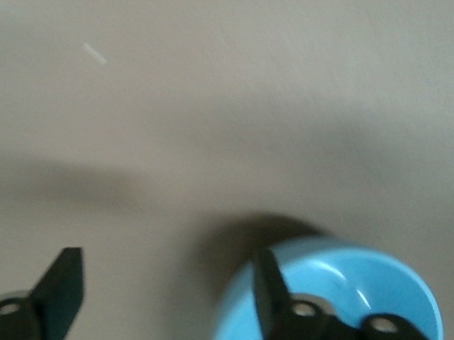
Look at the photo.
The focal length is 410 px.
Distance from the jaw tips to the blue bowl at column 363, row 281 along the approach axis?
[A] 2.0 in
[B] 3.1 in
B
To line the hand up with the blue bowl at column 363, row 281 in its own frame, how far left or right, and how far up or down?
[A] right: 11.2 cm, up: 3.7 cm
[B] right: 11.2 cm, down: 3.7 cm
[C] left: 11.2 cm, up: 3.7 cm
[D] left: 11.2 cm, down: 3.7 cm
B
